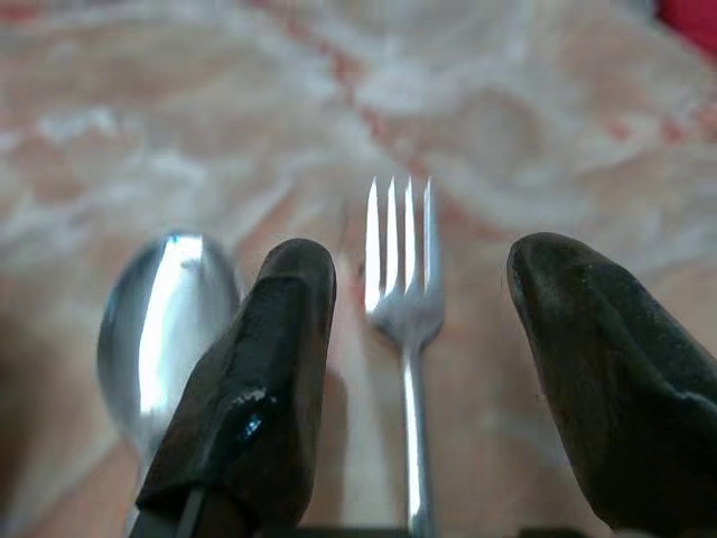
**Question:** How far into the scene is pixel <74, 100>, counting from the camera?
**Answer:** Close to 21.7 cm.

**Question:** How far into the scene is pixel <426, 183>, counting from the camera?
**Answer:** Close to 17.6 cm.

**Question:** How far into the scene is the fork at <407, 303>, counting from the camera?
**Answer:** Close to 13.4 cm.

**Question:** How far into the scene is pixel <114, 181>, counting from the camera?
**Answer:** Close to 17.9 cm.

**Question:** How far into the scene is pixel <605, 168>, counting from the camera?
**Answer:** Close to 18.3 cm.

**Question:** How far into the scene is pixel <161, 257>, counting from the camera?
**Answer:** Close to 12.2 cm.

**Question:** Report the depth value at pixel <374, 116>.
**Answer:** Roughly 20.6 cm.

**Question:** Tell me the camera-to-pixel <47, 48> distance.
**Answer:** The camera is 25.4 cm from pixel <47, 48>.

